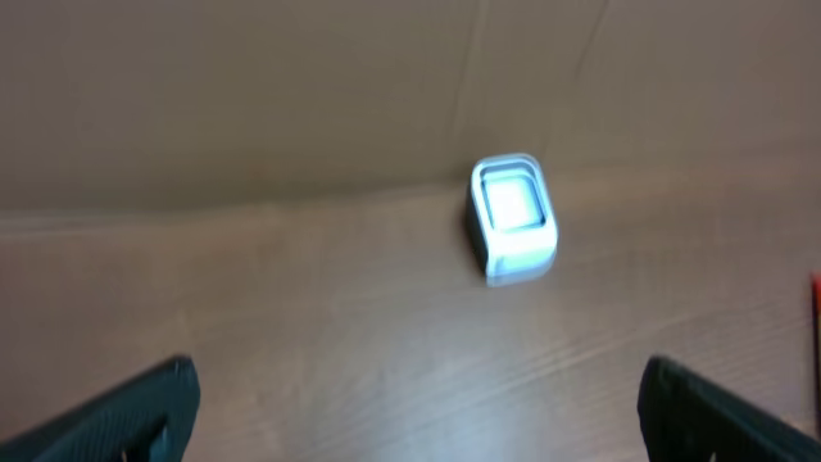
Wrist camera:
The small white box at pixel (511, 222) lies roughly 418 millimetres from the fingertips.
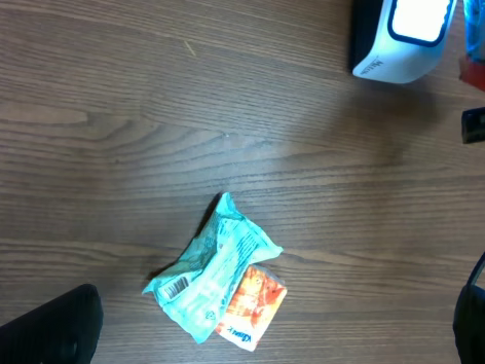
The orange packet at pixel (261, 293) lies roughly 258 millimetres from the fingertips.
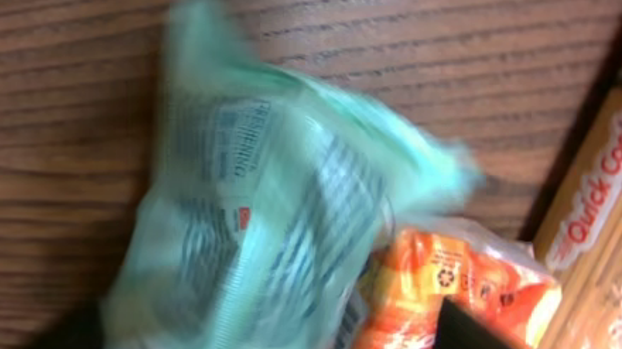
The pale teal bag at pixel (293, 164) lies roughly 35 millimetres from the fingertips.
